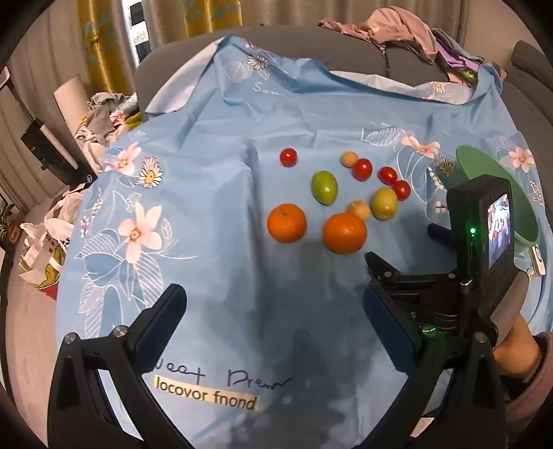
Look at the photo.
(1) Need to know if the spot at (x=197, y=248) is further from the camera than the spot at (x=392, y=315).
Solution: Yes.
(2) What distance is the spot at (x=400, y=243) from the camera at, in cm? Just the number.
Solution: 22.6
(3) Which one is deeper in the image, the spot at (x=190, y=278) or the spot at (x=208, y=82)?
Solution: spot at (x=208, y=82)
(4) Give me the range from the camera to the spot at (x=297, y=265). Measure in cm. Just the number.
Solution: 21.8
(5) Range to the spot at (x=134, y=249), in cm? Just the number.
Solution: 22.8
